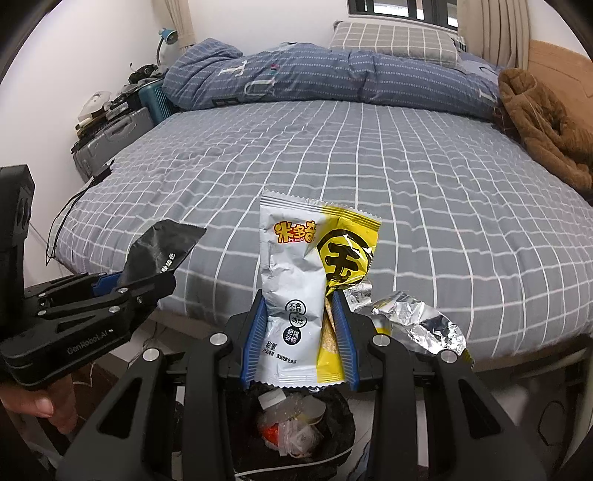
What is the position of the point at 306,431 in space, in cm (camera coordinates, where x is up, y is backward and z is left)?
(-46.3, -41.3, -1.1)

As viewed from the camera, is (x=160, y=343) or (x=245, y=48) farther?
(x=245, y=48)

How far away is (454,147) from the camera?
42.9cm

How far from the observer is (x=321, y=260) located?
119mm

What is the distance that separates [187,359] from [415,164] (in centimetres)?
43.7

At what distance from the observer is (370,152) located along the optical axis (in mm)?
405

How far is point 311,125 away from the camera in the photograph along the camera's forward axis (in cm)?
56.6

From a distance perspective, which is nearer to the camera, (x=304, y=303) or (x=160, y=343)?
(x=304, y=303)

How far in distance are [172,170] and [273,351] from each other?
49.9 cm

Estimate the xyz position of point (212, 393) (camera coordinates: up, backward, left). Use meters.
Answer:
(-0.042, -0.049, 0.024)

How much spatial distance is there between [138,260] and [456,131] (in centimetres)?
80.9

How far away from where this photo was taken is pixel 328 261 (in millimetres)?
120

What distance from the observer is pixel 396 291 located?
21.1 centimetres

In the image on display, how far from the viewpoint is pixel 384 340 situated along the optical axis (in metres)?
0.072

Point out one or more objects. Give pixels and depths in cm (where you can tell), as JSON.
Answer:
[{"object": "trash bin", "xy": [335, 437]}, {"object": "snack wrapper", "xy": [297, 292], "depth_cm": 10.9}]

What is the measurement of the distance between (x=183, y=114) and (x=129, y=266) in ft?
3.834

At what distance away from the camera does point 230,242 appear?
0.881 ft

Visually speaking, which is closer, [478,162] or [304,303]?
[304,303]
